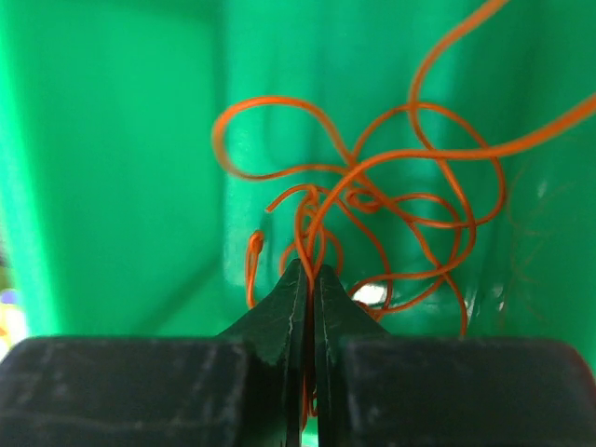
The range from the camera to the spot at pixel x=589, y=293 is 67 mm.
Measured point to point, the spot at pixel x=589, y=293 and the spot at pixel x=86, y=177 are 100 mm apart.
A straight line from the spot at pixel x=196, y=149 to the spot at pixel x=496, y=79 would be 94 mm long.
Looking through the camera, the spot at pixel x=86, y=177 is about 87 mm away.
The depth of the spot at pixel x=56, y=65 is 77 mm.
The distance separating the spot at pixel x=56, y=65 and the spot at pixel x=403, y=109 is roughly 93 mm.
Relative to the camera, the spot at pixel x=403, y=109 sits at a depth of 126 mm.
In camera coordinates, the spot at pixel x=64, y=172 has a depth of 82 mm.
